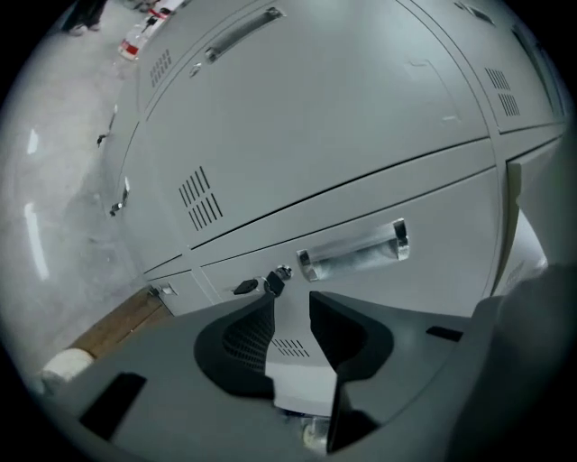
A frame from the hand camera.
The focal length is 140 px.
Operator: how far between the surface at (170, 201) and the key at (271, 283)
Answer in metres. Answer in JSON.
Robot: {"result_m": 0.197}
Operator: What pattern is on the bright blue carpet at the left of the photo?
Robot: It's a smooth, shiny grey floor, not blue carpet.
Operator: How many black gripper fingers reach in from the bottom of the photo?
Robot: There are two black gripper fingers.
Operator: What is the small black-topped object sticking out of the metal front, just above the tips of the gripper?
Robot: It is a key in a lock.
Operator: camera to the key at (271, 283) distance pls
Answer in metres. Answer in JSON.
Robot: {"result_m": 0.150}
